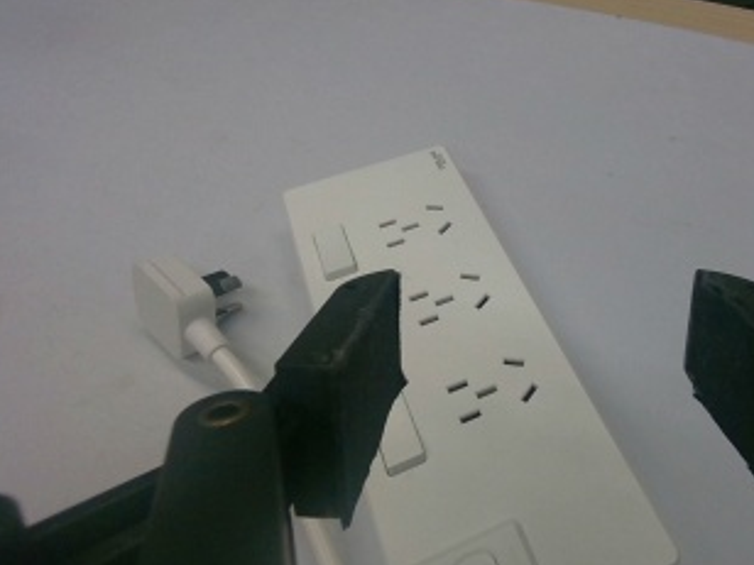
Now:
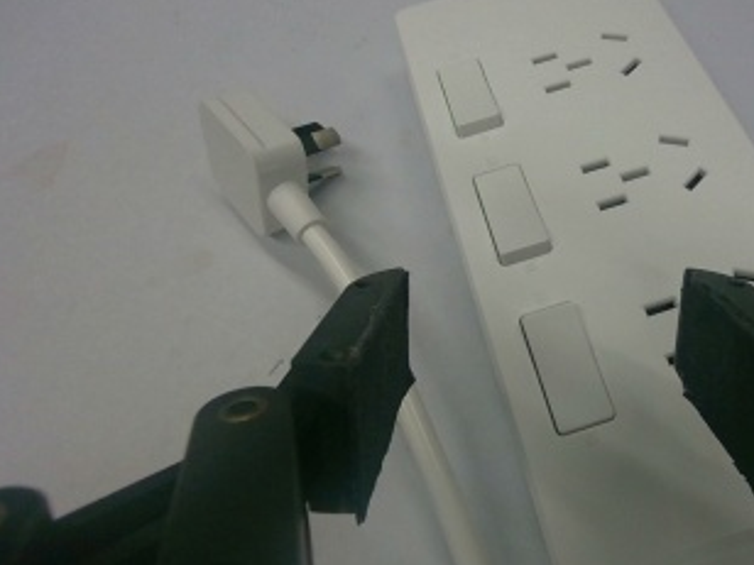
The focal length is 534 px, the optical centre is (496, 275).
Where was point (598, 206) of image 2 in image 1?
[419, 323]
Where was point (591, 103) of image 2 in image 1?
[417, 254]
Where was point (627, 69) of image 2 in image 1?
[442, 230]
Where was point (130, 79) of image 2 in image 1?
[64, 239]
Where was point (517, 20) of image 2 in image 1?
[370, 197]
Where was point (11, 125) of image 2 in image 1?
out of view
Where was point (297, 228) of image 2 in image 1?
[208, 351]
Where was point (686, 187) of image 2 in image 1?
[476, 307]
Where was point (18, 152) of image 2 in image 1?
out of view
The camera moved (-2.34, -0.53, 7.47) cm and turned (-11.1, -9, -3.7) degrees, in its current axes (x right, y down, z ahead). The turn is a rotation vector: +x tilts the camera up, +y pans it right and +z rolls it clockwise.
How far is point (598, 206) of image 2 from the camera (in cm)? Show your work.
In image 1: (419, 323)
Lens distortion: small
Corrected for the turn = (419, 323) rotated by (11.1, 9, 3.7) degrees = (504, 217)
Shift in x = 504 - 598 = -94 px
Pixels from centre = 504 - 496 = 8 px
Depth = (focal length · move right - pixels from centre · move ahead) / shift = (534 · (-2.34) - 8 · 7.47) / (-94) = (-1249.56 - 59.76) / (-94) = -1309.32 / (-94) = 13.9 cm
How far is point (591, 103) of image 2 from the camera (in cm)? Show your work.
In image 1: (417, 254)
Lens distortion: small
Corrected for the turn = (417, 254) rotated by (11.1, 9, 3.7) degrees = (506, 146)
Shift in x = 506 - 591 = -85 px
Pixels from centre = 506 - 496 = 10 px
Depth = (focal length · move right - pixels from centre · move ahead) / shift = (534 · (-2.34) - 10 · 7.47) / (-85) = (-1249.56 - 74.7) / (-85) = -1324.26 / (-85) = 15.6 cm
